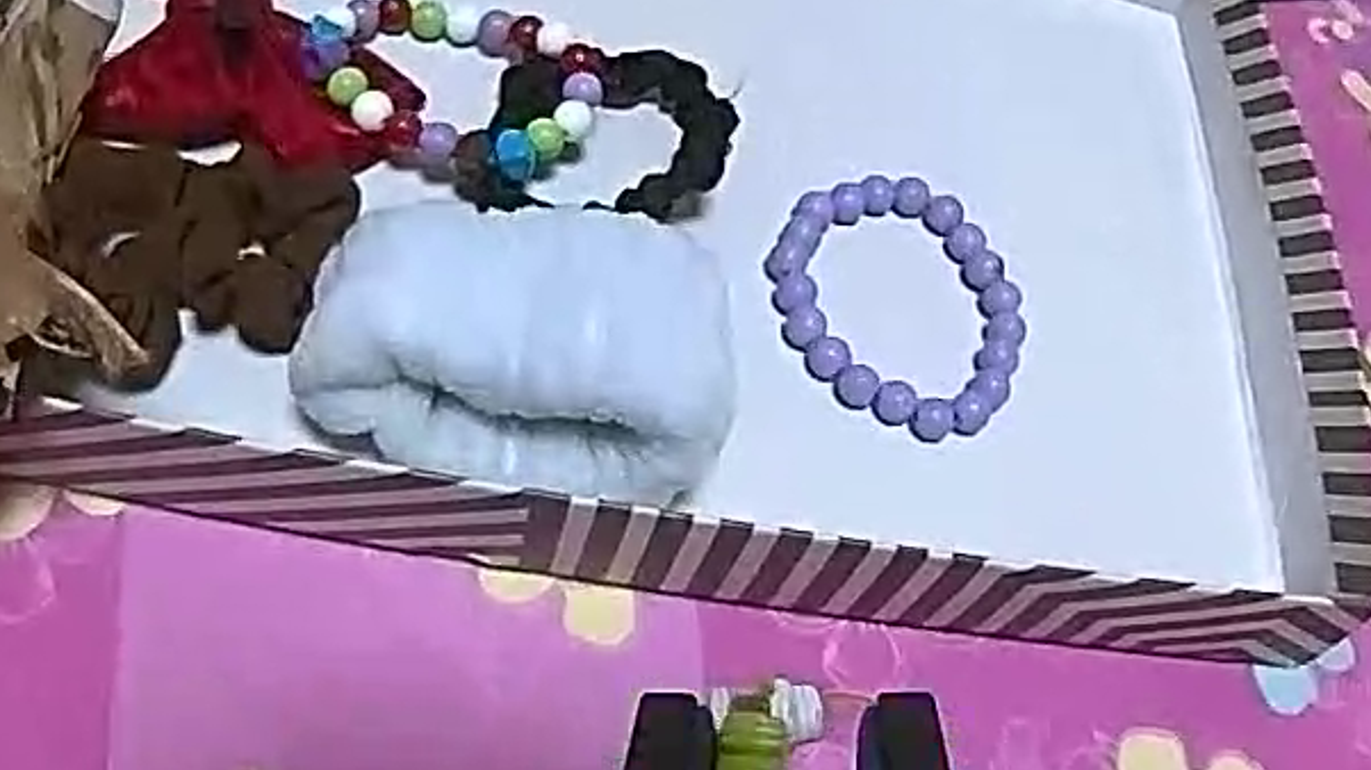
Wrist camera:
### Does a push to the right in the image carry the white fluffy scrunchie at pixel (559, 354) away from or toward the red bow clip at pixel (217, 76)?
away from

### Counting the white fluffy scrunchie at pixel (559, 354) and the red bow clip at pixel (217, 76), how many lie further right in the image than the red bow clip at pixel (217, 76): one or none?
one

